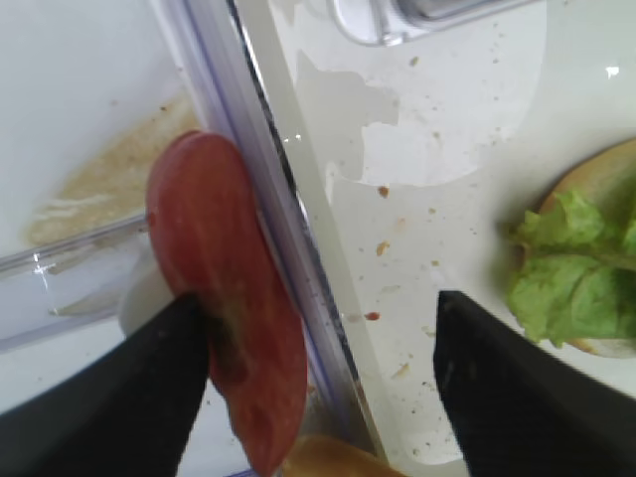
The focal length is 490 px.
Figure out the distance from the fingertips to the tomato slices at (233, 329). Tell me briefly.
Answer:
Distance is 0.9 inches.
